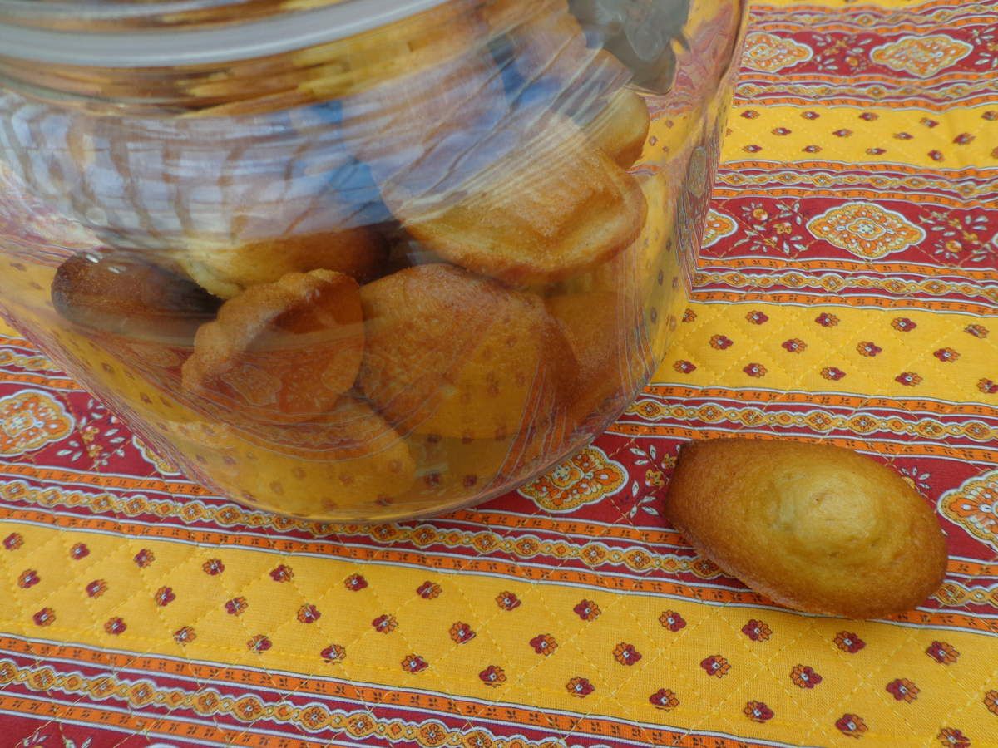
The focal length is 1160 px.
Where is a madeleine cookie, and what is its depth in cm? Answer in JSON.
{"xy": [809, 524], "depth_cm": 28.8}
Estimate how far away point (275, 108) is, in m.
0.239
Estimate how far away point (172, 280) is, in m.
0.254
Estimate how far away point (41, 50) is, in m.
0.229
